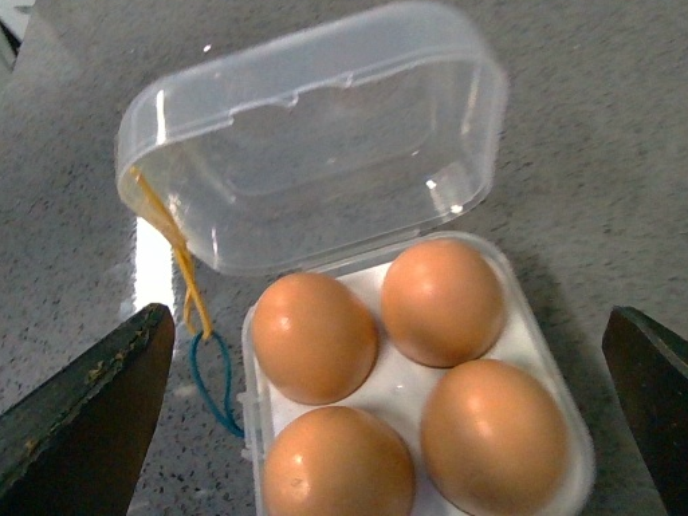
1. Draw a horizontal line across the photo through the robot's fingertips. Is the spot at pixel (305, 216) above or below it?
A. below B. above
B
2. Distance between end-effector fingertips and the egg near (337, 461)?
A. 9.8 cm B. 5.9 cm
B
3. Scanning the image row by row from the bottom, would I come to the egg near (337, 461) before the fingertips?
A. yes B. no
A
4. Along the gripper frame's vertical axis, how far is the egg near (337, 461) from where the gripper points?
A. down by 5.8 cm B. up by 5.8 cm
A
